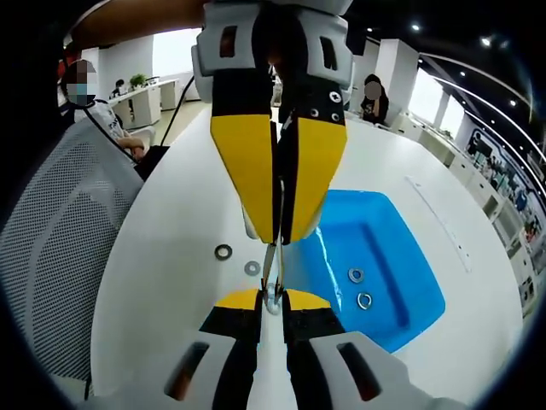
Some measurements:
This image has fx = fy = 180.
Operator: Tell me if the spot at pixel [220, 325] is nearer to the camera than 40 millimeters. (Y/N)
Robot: N
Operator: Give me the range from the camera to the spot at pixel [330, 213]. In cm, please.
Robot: About 20.7 centimeters
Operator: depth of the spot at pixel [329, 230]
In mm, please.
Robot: About 216 millimeters
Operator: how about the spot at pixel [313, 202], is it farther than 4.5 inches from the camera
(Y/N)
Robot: N
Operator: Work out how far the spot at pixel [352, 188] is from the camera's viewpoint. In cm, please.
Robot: About 29.7 centimeters
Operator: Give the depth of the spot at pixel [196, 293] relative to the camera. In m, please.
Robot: About 0.143 meters
